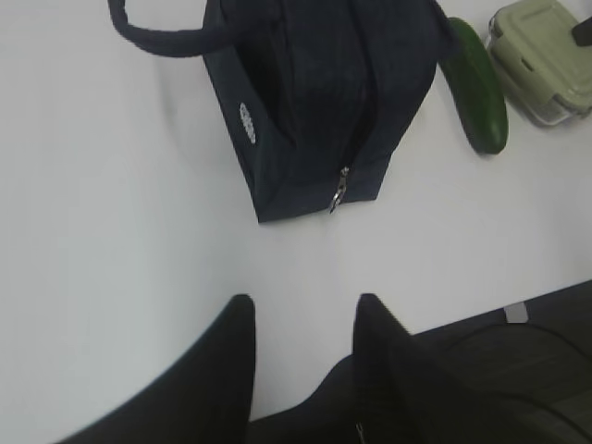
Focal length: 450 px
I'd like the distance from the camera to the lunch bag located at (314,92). It's about 27.2 cm away.
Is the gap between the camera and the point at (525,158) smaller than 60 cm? Yes.
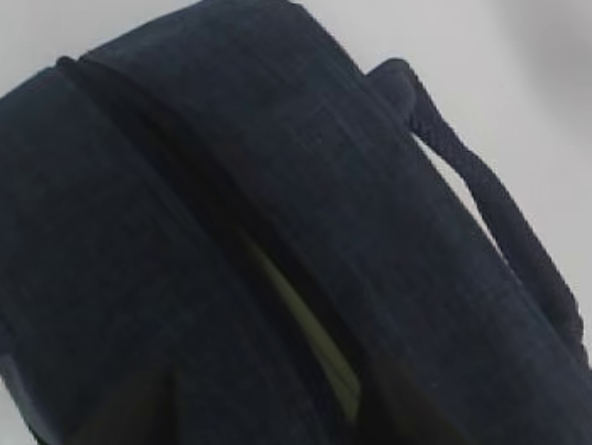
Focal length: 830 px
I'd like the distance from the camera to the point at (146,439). It's about 9.3 cm away.
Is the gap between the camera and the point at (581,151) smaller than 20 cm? No.
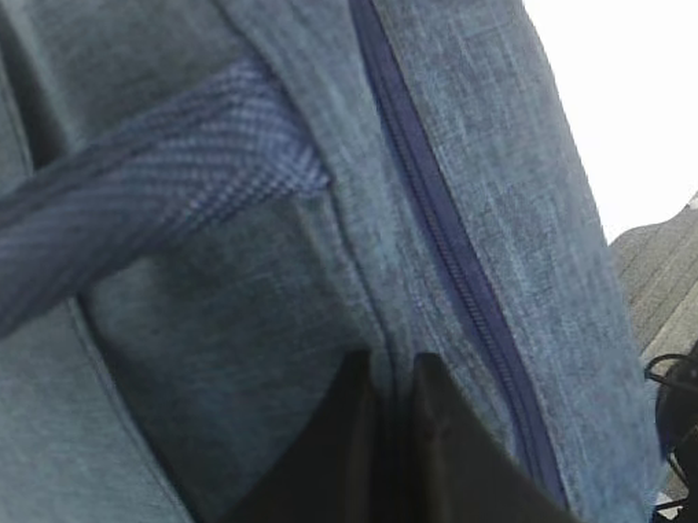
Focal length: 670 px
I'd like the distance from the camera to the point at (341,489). It's about 7.8 cm away.
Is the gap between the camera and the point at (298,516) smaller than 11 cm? Yes.
